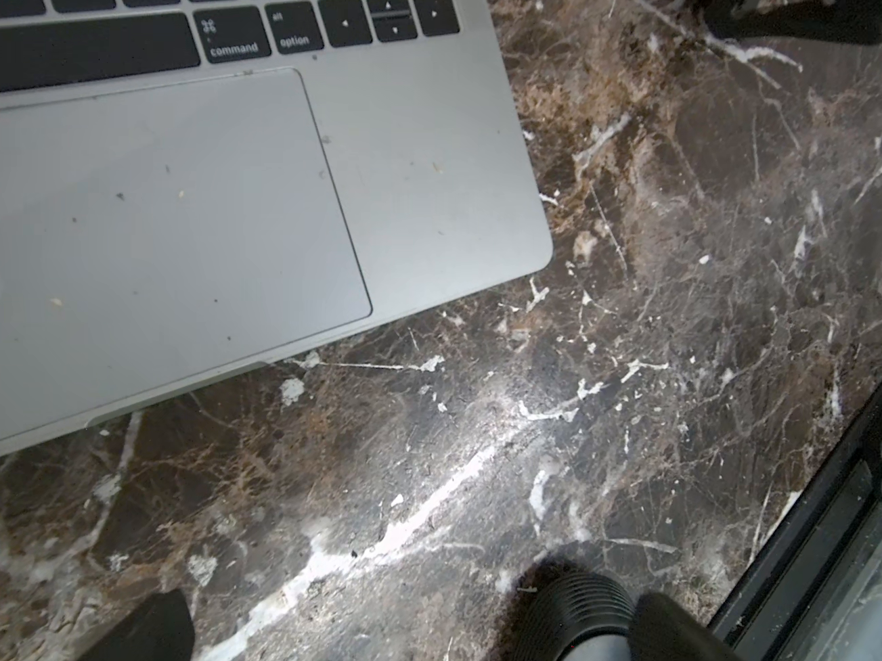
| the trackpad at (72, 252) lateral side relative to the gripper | left |
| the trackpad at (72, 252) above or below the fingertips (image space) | above |
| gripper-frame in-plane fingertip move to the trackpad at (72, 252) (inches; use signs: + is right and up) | [-3.9, 2.1] |
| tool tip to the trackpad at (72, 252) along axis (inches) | 2.9 |
